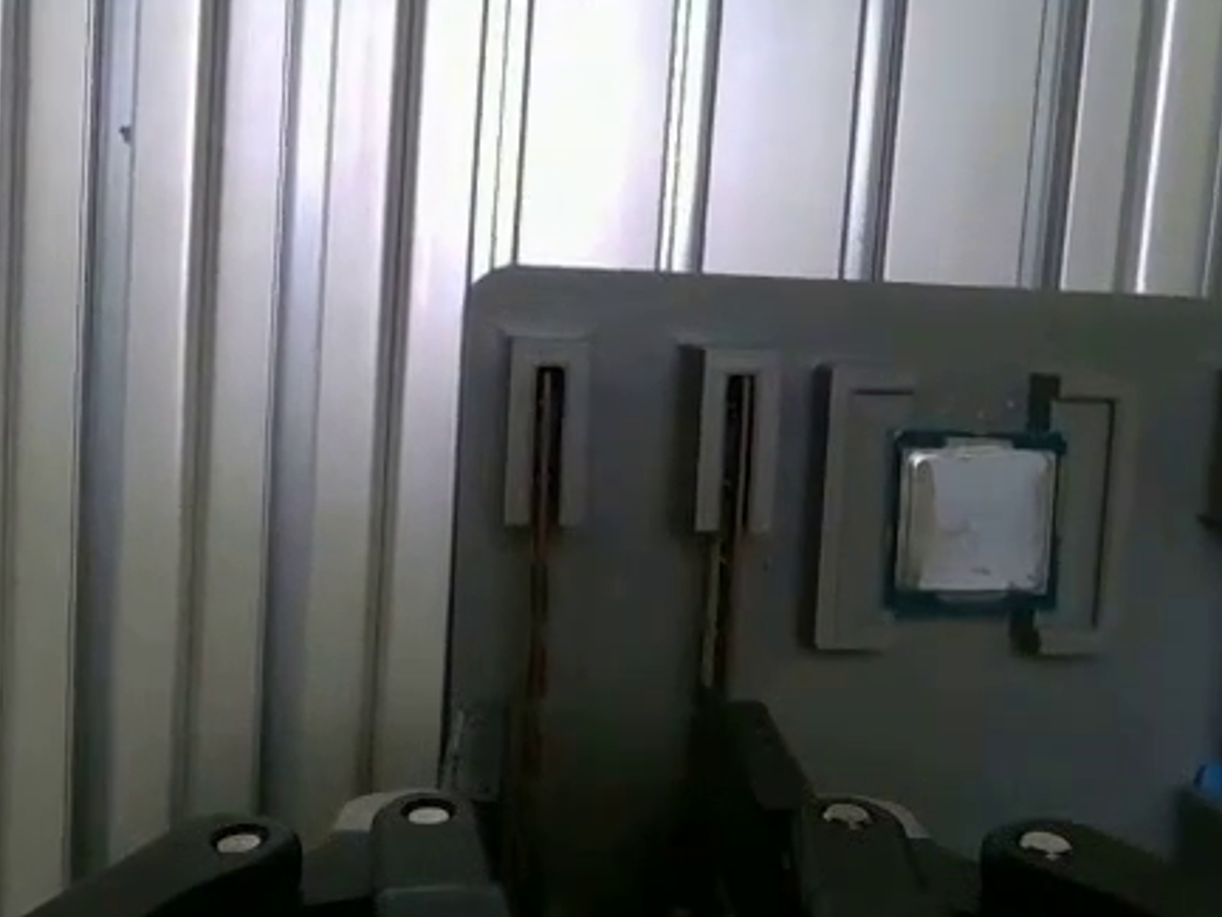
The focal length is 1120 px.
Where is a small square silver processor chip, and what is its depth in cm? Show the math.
Location: (977, 495)
Endpoints: (971, 600), (979, 439)
Span in the image = √((979 - 971)² + (600 - 439)²) = 161 px
Actual span ≈ 3.3 cm
Depth = focal length × actual span / span in the image = 1120 × 3.3 / 161 = 23.0 cm
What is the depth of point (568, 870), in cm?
23.3
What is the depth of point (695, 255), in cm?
23.4
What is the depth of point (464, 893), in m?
0.097
